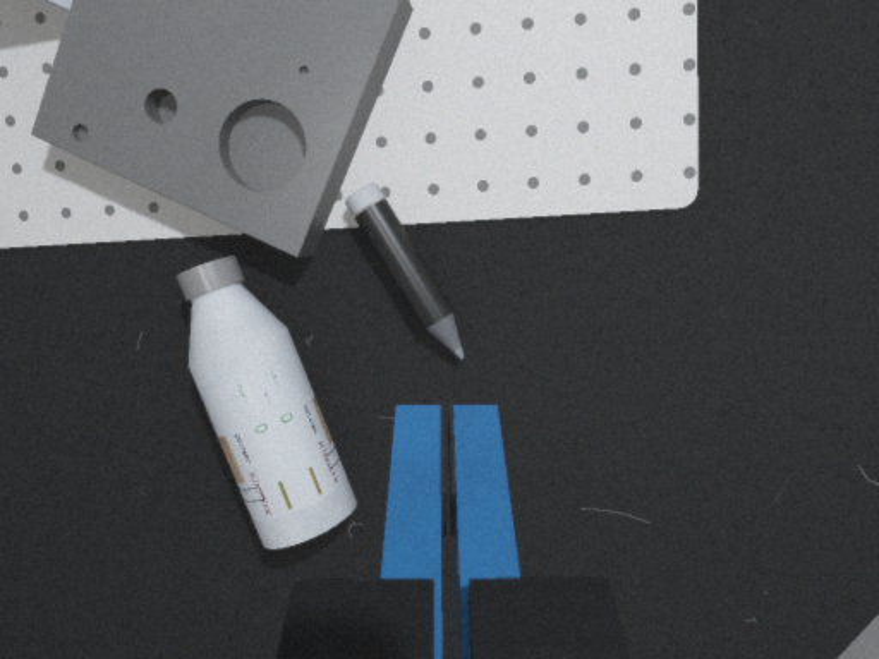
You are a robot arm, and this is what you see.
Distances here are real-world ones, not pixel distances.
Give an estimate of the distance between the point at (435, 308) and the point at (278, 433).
9.7 centimeters

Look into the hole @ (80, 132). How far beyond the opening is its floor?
0.5 centimeters

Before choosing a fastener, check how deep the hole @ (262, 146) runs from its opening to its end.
1.2 centimeters

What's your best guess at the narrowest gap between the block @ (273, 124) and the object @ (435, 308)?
0.7 centimeters

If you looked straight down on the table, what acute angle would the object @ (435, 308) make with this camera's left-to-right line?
58 degrees

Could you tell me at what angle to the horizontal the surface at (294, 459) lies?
34 degrees

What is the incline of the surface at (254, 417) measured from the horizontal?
12 degrees

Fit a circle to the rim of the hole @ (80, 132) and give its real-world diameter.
0.8 centimeters

